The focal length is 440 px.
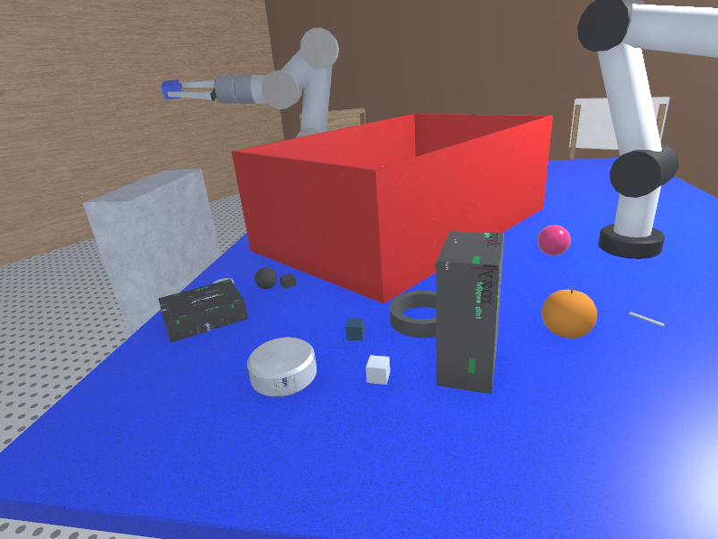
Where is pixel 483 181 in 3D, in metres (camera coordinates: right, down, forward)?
(0.244, -0.171, 0.863)

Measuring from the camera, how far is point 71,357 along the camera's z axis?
2.006 meters

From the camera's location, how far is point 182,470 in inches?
17.66

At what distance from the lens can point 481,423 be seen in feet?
1.560

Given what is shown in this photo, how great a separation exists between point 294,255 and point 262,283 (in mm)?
106

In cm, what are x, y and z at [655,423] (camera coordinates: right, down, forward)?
(30.6, 15.9, 45.7)

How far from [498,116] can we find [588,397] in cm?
79.8

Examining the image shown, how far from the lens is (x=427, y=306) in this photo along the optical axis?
2.317 feet

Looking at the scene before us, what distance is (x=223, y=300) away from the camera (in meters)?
0.709

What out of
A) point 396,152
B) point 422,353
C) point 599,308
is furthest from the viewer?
point 396,152

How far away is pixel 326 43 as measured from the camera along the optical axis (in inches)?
41.29

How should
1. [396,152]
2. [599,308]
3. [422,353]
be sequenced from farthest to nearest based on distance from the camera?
[396,152] > [599,308] > [422,353]

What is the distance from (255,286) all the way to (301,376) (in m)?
0.328

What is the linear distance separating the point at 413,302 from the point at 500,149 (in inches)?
15.34

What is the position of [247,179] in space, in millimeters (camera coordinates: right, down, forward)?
(-225, -182, 893)

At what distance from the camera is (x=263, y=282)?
788 mm

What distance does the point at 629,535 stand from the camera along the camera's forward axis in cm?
35.6

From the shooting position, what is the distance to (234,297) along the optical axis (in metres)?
0.714

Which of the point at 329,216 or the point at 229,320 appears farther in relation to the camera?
the point at 329,216

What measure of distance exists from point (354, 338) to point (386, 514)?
0.902 ft

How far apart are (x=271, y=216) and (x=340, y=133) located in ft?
1.104

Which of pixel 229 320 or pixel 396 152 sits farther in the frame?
pixel 396 152

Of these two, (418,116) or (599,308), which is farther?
(418,116)
